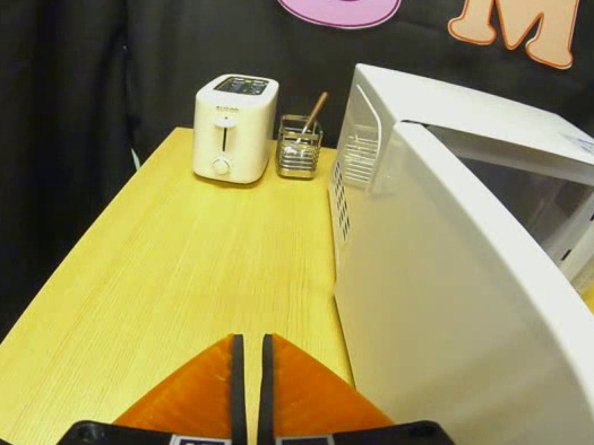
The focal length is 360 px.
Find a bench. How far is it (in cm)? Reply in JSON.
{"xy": [175, 279], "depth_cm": 39.4}
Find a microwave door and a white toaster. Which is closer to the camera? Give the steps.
Microwave door: at (481, 324), depth ≈ 13.3 cm
White toaster: at (234, 128), depth ≈ 53.5 cm
Depths: 13.3 < 53.5
Closer to the camera: microwave door
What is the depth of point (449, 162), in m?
0.217
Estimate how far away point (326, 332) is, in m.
0.350
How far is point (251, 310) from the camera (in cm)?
37.0
